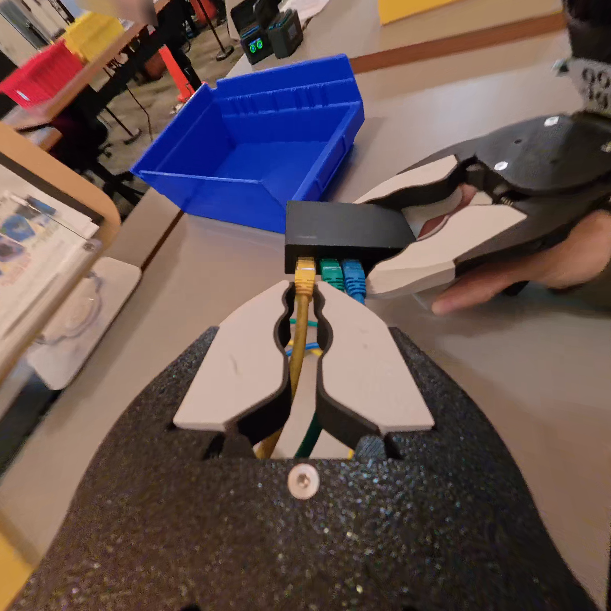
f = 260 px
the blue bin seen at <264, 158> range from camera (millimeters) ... 461
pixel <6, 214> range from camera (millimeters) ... 302
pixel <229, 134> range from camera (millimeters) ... 501
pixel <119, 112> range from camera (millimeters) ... 3611
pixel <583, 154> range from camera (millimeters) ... 127
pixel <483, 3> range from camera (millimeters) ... 401
